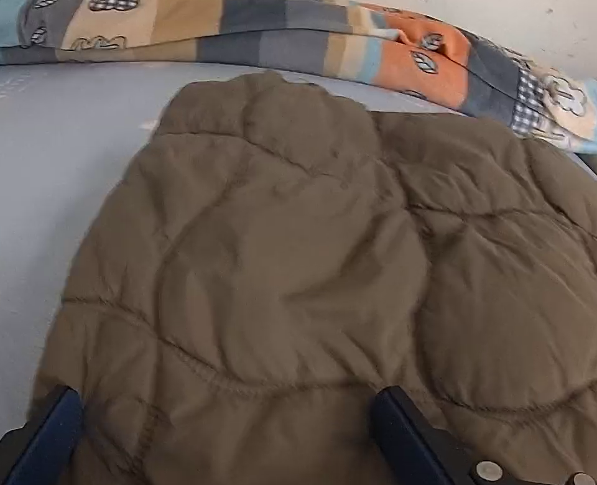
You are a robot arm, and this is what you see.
camera depth of point (398, 423): 9.0 cm
the brown quilted jacket at (323, 316) z distance from camera: 11.9 cm
camera proximity the long patchwork bolster at (230, 30) vs point (430, 244): point (430, 244)
d(point (76, 286), the brown quilted jacket at (323, 316)): 8.3 cm
distance from camera to point (76, 286): 11.2 cm
depth to point (426, 349): 11.9 cm
